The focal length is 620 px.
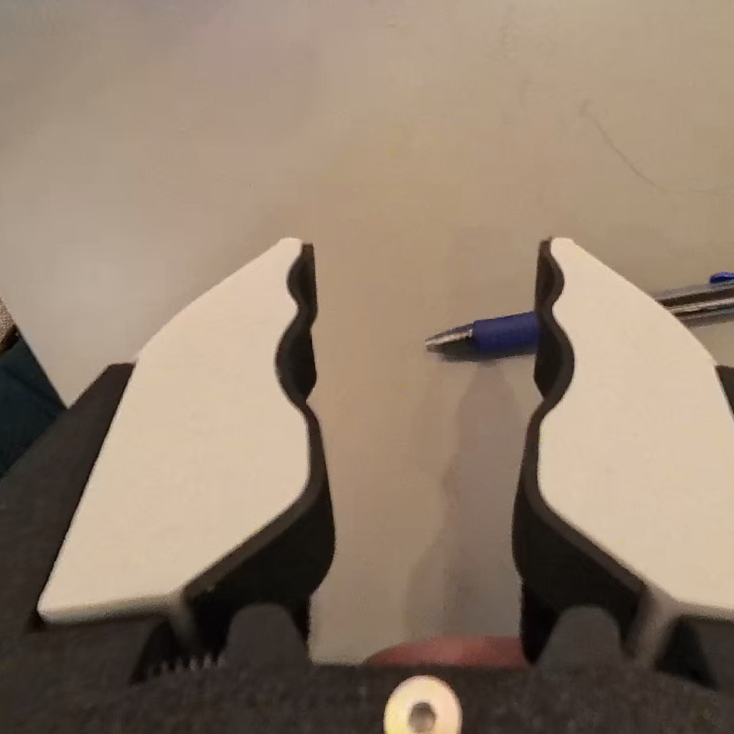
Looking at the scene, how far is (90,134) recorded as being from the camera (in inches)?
11.90

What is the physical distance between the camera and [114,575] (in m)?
0.07

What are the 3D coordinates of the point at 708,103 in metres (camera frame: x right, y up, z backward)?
(0.119, 0.092, -0.194)

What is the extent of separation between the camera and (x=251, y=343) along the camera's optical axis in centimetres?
9.7

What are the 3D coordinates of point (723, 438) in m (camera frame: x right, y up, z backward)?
(0.046, -0.009, -0.077)

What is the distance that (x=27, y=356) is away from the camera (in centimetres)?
43.2

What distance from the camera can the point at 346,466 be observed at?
202 millimetres

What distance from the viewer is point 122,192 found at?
0.919ft

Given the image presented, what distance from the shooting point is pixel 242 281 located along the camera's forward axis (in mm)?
111

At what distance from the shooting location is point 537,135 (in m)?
0.21

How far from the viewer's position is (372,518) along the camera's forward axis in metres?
0.19
